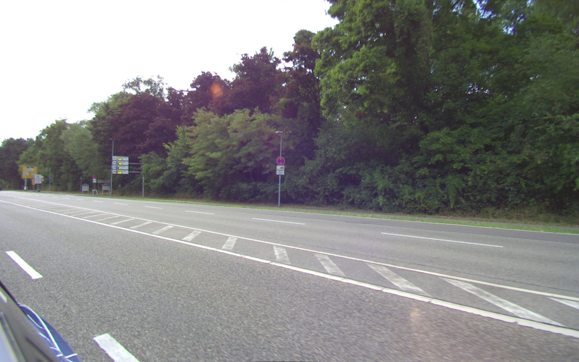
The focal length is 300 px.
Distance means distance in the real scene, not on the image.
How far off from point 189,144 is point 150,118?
1870cm

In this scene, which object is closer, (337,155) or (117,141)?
(337,155)

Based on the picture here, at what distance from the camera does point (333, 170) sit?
2070 centimetres

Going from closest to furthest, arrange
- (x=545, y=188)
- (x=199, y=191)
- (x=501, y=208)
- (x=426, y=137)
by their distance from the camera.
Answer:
(x=545, y=188) → (x=501, y=208) → (x=426, y=137) → (x=199, y=191)

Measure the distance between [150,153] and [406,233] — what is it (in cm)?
3611

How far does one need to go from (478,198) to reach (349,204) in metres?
7.15

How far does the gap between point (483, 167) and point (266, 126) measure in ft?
46.3

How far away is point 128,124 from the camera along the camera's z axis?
161 ft

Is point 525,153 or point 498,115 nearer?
point 525,153

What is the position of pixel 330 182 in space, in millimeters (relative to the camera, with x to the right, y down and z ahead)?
(3063, 173, 20028)

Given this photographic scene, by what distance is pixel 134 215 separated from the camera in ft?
50.2

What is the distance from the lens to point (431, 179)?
15.8 meters

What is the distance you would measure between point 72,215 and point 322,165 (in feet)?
48.1

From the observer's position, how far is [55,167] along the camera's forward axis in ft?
236

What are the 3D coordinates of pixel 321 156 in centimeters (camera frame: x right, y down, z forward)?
(266, -164, 2164)

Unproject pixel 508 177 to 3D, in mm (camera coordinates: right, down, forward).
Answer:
(10350, -96, 13918)

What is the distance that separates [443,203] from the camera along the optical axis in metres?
15.4

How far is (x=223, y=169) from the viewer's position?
88.5 feet

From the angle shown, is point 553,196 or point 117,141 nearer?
point 553,196

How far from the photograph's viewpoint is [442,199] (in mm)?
15450

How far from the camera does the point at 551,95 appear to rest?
497 inches

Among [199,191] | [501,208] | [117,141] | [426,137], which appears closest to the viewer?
[501,208]

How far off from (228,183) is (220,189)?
2.75 m
